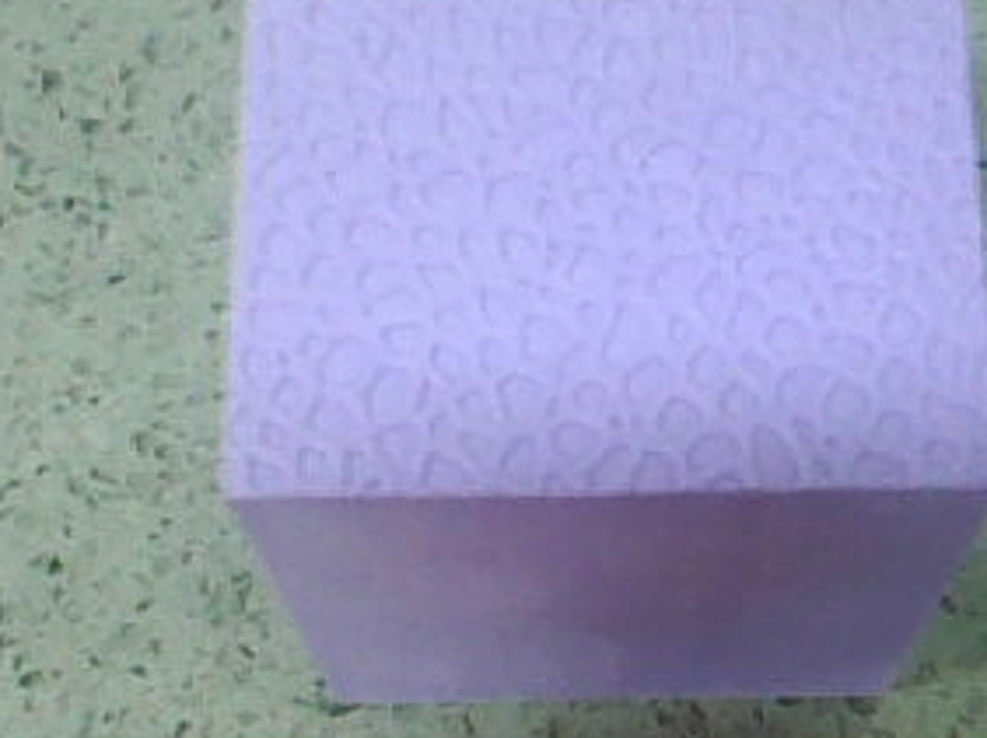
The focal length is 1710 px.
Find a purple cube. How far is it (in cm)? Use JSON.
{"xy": [617, 407], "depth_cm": 13.3}
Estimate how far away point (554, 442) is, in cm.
13.3
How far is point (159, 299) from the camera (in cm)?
20.4
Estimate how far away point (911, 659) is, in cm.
18.8
